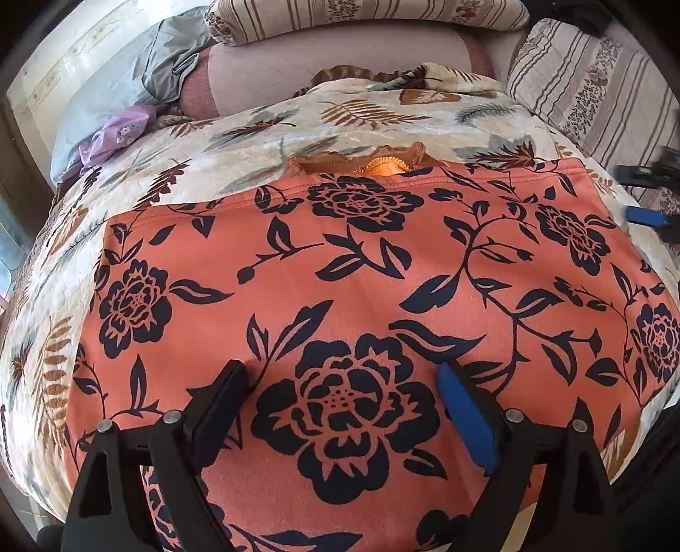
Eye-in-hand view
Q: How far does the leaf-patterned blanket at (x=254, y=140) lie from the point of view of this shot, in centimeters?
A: 29.3 cm
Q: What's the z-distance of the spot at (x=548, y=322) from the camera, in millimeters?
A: 97 mm
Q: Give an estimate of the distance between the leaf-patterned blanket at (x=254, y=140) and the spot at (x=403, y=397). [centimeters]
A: 34.3 cm
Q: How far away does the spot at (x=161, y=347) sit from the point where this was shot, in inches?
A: 4.6 in
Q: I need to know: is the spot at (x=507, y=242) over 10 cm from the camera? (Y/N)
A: Y
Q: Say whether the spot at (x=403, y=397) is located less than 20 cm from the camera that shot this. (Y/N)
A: Y
